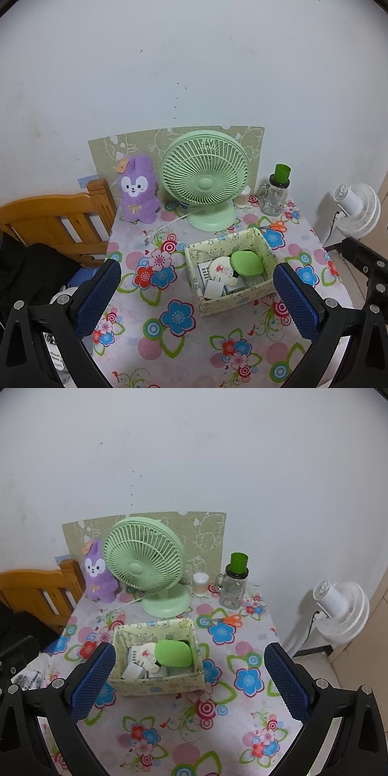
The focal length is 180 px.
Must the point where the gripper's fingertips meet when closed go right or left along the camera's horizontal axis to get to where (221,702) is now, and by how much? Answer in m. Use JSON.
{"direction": "right", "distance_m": 0.068}

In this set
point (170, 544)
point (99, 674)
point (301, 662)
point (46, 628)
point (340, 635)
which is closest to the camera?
point (99, 674)

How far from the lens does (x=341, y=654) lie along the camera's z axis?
3.259 feet

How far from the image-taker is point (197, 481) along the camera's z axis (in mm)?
500

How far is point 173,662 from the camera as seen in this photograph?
39.0 cm

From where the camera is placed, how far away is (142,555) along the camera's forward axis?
15.42 inches

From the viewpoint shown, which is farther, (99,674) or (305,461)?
(305,461)

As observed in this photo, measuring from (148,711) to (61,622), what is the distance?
30.80 inches

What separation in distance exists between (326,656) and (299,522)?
1271 millimetres

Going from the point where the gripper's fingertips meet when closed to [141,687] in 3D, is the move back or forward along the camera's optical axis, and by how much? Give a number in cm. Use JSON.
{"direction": "forward", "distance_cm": 19.7}

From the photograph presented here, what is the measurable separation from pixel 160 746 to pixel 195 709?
122 millimetres

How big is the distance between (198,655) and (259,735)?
247 millimetres

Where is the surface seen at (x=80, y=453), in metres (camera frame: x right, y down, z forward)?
(-0.358, -0.423, 0.396)

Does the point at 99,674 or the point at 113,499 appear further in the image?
the point at 113,499

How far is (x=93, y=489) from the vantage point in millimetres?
484

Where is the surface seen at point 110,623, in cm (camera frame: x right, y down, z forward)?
(-27.4, 13.6, 54.8)

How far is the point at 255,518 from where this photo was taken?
0.577 metres

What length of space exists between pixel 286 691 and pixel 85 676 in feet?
0.325

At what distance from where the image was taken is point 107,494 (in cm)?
50.2

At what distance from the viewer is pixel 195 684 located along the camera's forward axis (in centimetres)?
34.8

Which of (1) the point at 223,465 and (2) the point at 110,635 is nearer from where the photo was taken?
(1) the point at 223,465

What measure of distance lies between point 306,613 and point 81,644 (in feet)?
3.500

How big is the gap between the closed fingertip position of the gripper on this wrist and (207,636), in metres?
0.415

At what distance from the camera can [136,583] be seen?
1.510ft

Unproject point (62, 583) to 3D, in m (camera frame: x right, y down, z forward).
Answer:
(-0.564, 0.001, 0.642)

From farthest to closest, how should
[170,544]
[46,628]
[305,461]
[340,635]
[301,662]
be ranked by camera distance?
[301,662] > [46,628] > [340,635] > [305,461] > [170,544]

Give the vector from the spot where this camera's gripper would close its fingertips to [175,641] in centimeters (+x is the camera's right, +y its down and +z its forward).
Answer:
(-4.2, 10.3, 31.1)
